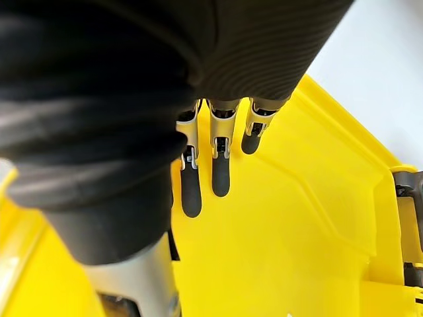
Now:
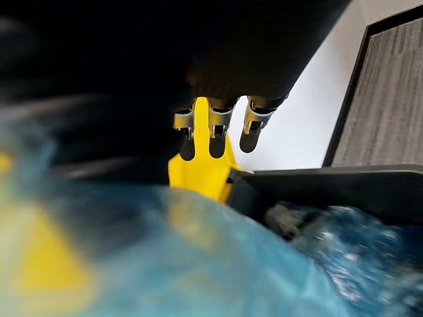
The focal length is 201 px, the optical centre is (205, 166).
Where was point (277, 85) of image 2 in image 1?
on the gripper
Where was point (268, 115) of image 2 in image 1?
on the gripper
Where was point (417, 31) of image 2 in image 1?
out of view
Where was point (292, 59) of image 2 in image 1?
on the gripper
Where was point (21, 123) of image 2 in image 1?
out of view
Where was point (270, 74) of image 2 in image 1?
on the gripper
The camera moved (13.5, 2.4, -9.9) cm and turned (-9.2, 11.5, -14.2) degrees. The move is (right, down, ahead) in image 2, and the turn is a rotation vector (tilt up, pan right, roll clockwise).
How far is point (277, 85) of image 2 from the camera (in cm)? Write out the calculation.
Same point in image 1: it moves with the camera, so can't triangulate
Depth by eye ≈ 7.4 cm
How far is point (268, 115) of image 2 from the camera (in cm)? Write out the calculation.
Same point in image 1: it moves with the camera, so can't triangulate
Depth by eye ≈ 11.7 cm
